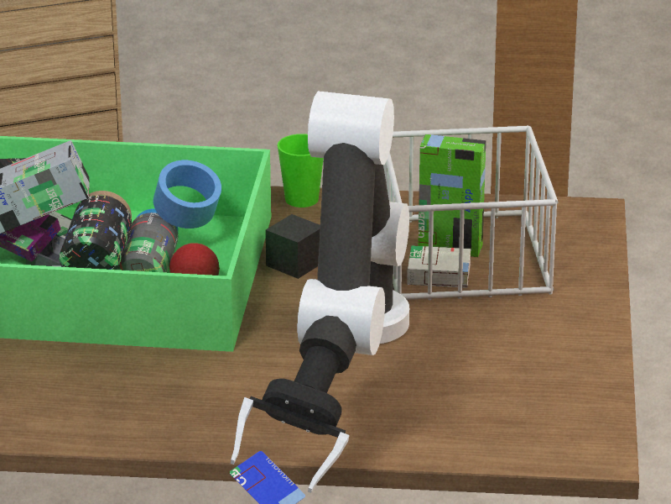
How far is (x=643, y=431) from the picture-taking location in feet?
15.233

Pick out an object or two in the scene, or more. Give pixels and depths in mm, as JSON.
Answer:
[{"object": "cup", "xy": [299, 171], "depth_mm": 3757}, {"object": "box", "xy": [452, 185], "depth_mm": 3607}]

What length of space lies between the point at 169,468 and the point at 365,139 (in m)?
0.510

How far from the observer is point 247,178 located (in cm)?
373.1

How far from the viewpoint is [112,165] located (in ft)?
12.290

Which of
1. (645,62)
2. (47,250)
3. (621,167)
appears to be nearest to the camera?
(47,250)

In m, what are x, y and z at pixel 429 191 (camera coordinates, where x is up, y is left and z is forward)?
(0.092, -0.143, 3.621)

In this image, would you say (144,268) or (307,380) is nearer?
(307,380)

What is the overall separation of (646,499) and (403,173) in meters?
1.363

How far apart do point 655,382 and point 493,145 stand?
22.71 inches

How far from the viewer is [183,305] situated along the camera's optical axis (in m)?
3.395

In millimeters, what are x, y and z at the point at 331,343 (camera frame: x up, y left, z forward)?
(-117, 5, 3090)

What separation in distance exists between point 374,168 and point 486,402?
1.226 ft

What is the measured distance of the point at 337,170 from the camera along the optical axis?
316.6cm

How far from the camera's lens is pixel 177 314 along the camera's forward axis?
3.404 m

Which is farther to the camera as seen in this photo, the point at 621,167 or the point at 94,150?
the point at 621,167

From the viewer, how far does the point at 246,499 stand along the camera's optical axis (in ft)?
14.599

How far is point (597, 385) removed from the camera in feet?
10.972
